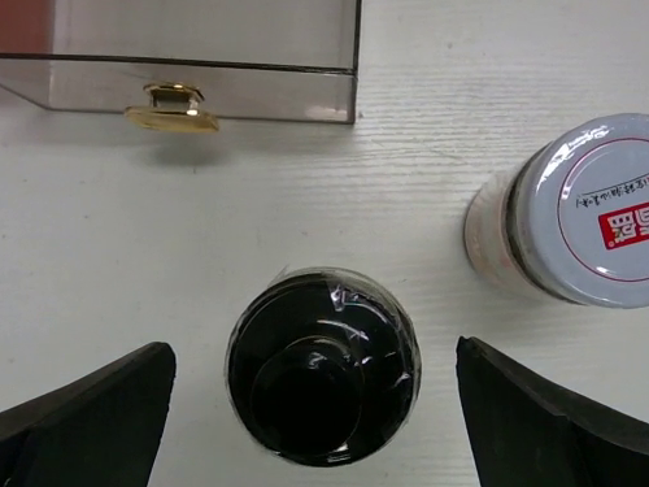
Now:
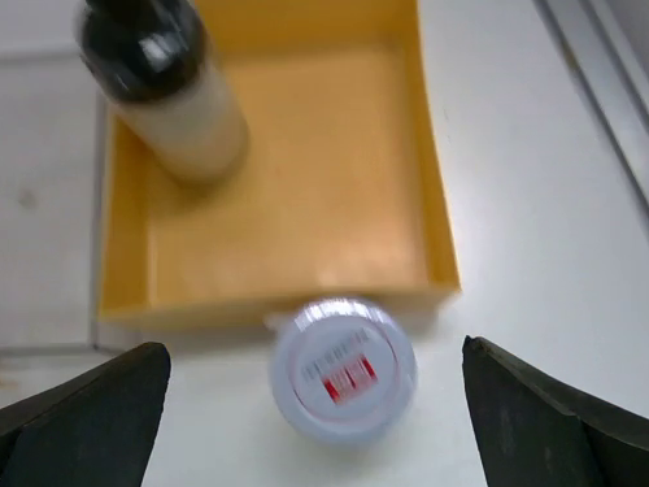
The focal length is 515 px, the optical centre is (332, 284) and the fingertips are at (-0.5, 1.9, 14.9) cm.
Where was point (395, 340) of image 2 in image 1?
out of view
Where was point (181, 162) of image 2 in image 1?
out of view
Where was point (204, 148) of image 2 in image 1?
out of view
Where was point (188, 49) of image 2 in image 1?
out of view
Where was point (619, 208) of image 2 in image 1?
out of view
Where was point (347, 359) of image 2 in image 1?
[638, 199]
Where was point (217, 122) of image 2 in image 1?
out of view
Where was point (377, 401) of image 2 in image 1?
out of view
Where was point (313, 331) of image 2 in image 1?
[599, 153]
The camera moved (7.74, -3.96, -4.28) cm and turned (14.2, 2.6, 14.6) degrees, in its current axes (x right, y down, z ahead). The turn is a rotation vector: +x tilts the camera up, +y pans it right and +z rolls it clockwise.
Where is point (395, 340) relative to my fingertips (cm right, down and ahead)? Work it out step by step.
Match in image 1: out of view, so can't triangulate
Estimated depth ≈ 21.3 cm
Right of the camera = (x − centre x) × depth ÷ focal length = (395 − 332) × 21.3 ÷ 515 = 2.6 cm
Down from the camera = (y − centre y) × depth ÷ focal length = (340 − 284) × 21.3 ÷ 515 = 2.3 cm
Offset = (right, down, depth) − fingertips = (2.6, 2.3, 21.3) − (-0.5, 1.9, 14.9) = (3.1, 0.4, 6.4) cm
Between the fingers? no
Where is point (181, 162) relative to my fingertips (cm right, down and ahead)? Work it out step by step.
Match in image 1: out of view, so can't triangulate
Estimated depth ≈ 29.8 cm
Right of the camera = (x − centre x) × depth ÷ focal length = (181 − 332) × 29.8 ÷ 515 = -8.7 cm
Down from the camera = (y − centre y) × depth ÷ focal length = (162 − 284) × 29.8 ÷ 515 = -7.1 cm
Offset = (right, down, depth) − fingertips = (-8.7, -7.1, 29.8) − (-0.5, 1.9, 14.9) = (-8.2, -9.0, 14.9) cm
Between the fingers? no
